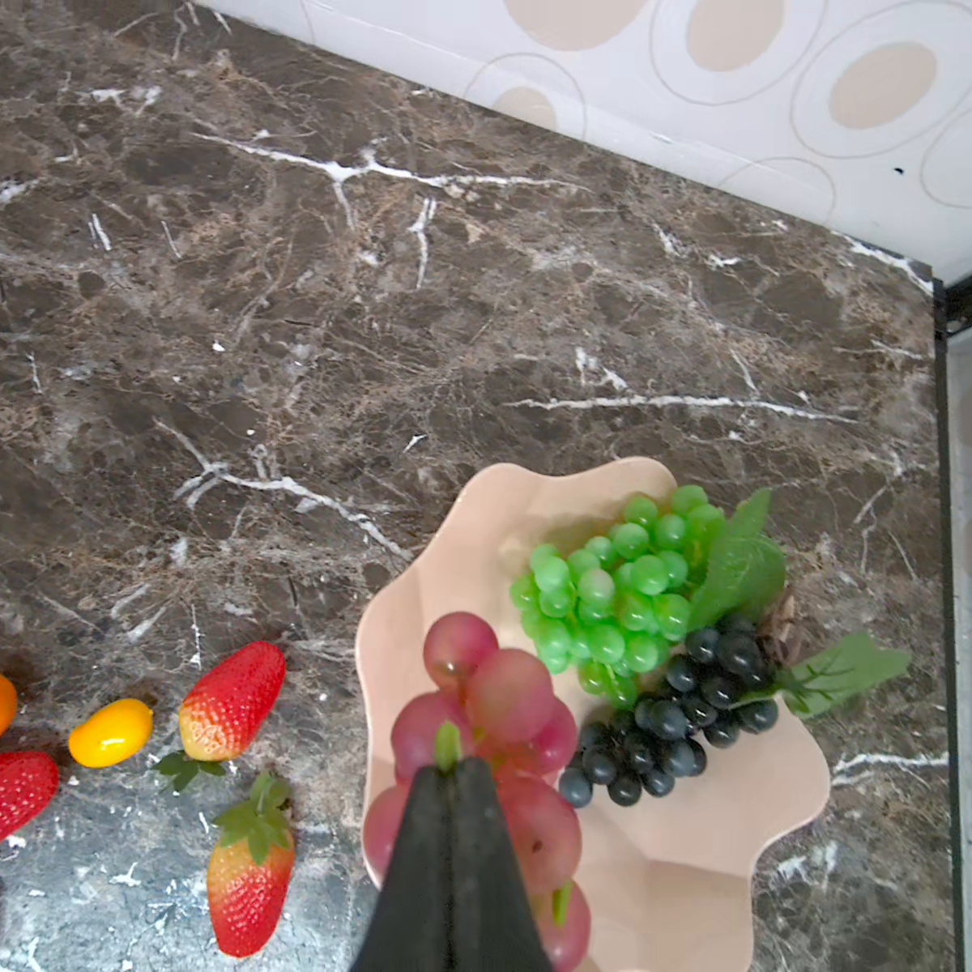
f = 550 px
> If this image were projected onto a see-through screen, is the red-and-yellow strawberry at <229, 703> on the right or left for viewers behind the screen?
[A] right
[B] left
[A] right
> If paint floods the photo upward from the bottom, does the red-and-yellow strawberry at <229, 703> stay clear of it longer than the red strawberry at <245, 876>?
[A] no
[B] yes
[B] yes
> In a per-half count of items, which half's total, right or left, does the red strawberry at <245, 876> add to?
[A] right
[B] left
[B] left
